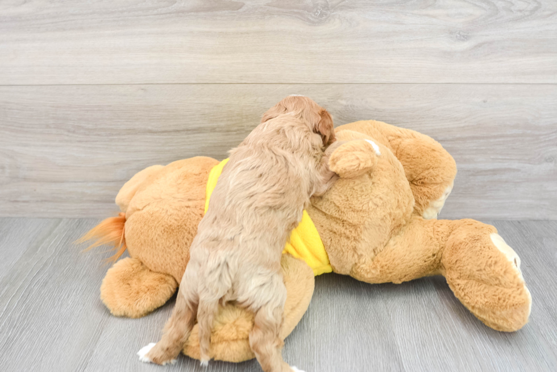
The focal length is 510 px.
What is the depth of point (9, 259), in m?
0.847
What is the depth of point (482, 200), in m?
0.911
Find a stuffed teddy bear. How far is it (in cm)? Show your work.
Position in the image: (323, 239)
Opposite edges: (81, 239), (494, 229)
Size in pixels = √((494 - 81)² + (239 - 229)²) = 413 px
Real size ≈ 57.6 cm
Depth = focal length × real size / size in pixels = 510 × 57.6 / 413 = 71.1 cm
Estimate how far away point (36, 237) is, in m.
0.902
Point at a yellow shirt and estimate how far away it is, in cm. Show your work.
Position in the image: (298, 236)
Opposite edges: (210, 175), (331, 267)
Size in pixels = √((331 - 210)² + (267 - 175)²) = 152 px
Real size ≈ 21.1 cm
Depth = focal length × real size / size in pixels = 510 × 21.1 / 152 = 70.8 cm
